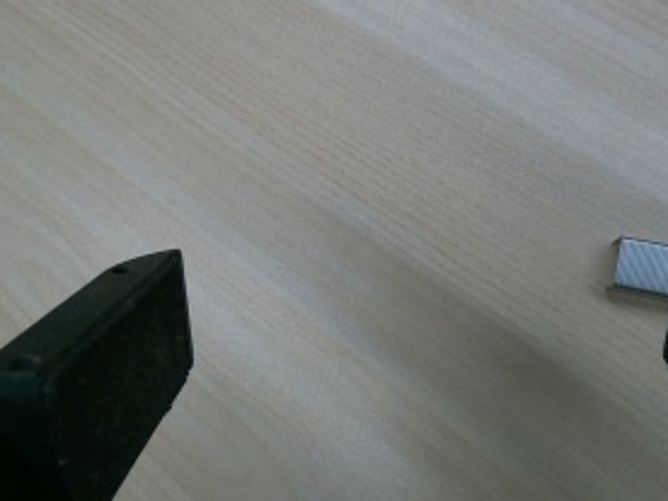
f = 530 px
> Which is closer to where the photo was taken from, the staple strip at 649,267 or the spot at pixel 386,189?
staple strip at 649,267
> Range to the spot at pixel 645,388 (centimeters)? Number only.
12.5
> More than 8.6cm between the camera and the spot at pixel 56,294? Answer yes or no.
Yes.
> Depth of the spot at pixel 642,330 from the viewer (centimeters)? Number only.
12.7
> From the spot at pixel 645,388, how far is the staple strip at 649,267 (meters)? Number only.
0.031
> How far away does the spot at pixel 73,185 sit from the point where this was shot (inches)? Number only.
7.2
